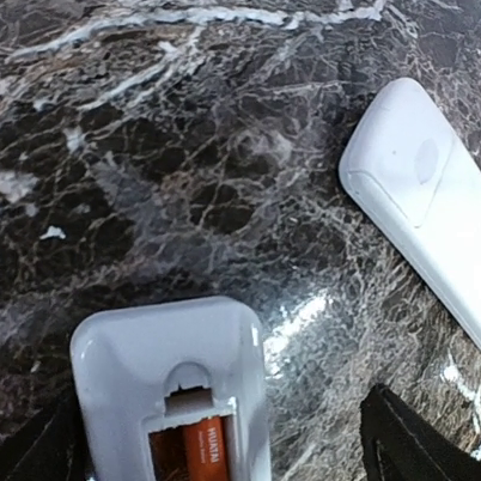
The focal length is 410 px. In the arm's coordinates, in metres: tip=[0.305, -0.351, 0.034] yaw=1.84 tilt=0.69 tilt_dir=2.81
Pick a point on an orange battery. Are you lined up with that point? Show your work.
Orange battery: pixel (205, 439)
Going straight down, the gripper lands at: (224, 413)
Error right in the picture ~ -0.006 m
Error up in the picture ~ -0.006 m
Picture right, in the arm's axes = (cos(yaw), sin(yaw)) = (cos(1.84), sin(1.84)) = (-0.266, 0.964)
Picture up, in the arm's axes = (-sin(yaw), cos(yaw)) = (-0.964, -0.266)
Move = error right * picture right + error up * picture up = -0.006 * (-0.266, 0.964) + (-0.006) * (-0.964, -0.266) = (0.007, -0.004) m
New position = tip + move = (0.305, -0.351) + (0.007, -0.004) = (0.312, -0.355) m
Distance to move = sqrt(0.007**2 + (-0.004)**2) = 0.008 m
Lined up (within 0.02 m)? 0.008 < 0.02, so yes
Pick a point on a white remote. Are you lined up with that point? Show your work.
White remote: pixel (409, 172)
Going straight down, the gripper lands at: (224, 413)
Error right in the picture ~ 0.071 m
Error up in the picture ~ 0.065 m
Picture right, in the arm's axes = (cos(yaw), sin(yaw)) = (cos(1.84), sin(1.84)) = (-0.266, 0.964)
Picture up, in the arm's axes = (-sin(yaw), cos(yaw)) = (-0.964, -0.266)
Move = error right * picture right + error up * picture up = 0.071 * (-0.266, 0.964) + 0.065 * (-0.964, -0.266) = (-0.082, 0.051) m
New position = tip + move = (0.305, -0.351) + (-0.082, 0.051) = (0.223, -0.300) m
Distance to move = sqrt((-0.082)**2 + 0.051**2) = 0.097 m
Lined up (within 0.02 m)? 0.097 >= 0.02, so no
